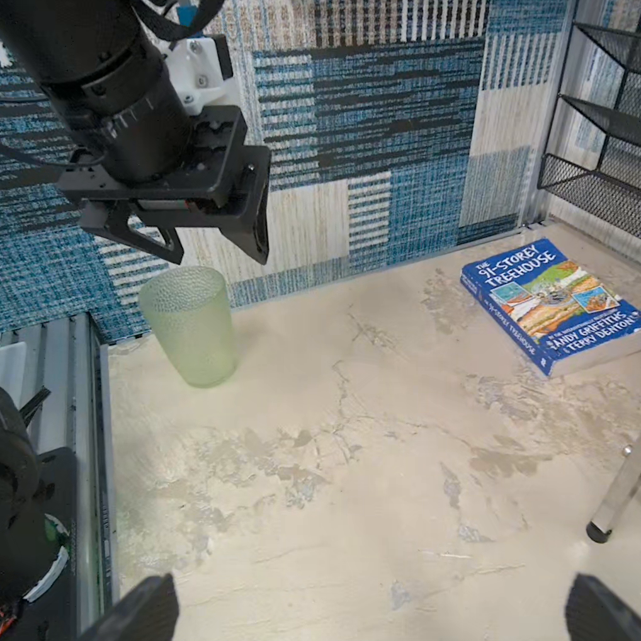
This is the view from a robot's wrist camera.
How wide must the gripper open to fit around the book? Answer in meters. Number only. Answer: 0.196
